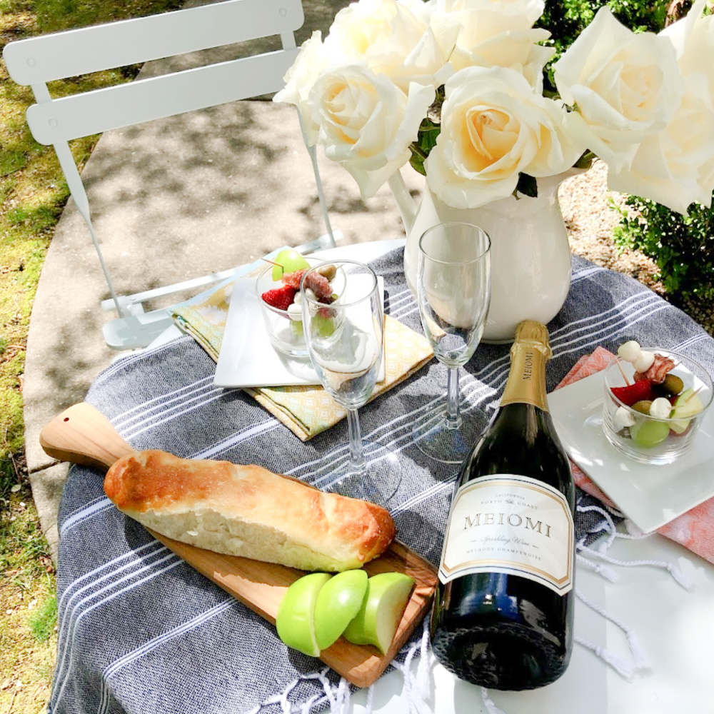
Input: The crusty bread loaf width? Measure in cm. No need to be exact.
Output: About 7 centimetres, judging by the image.
Input: camera to the crusty bread loaf distance pls
Measure in cm. No need to be exact.
Output: The crusty bread loaf sits about 87 centimetres away.
Input: I need the length of the crusty bread loaf. Measure in cm. No need to be exact.
Output: Estimated 23 centimetres.
Input: What distance separates the yellow patterned napkin at (303, 398) from the camera? Measure in cm. No need to be exact.
Output: Approximately 102 centimetres.
Input: Find the true width of the white ceramic pitcher. Measure in cm. No need to be exact.
Output: My estimate is 18 centimetres.
Input: With the gripper opened to 6.8 centimetres, will the champagne bottle at (510, 540) fit between the fingers?
Output: no
Input: Length of the champagne flute at (349, 367)? Measure in cm. No need to be exact.
Output: 19 centimetres.
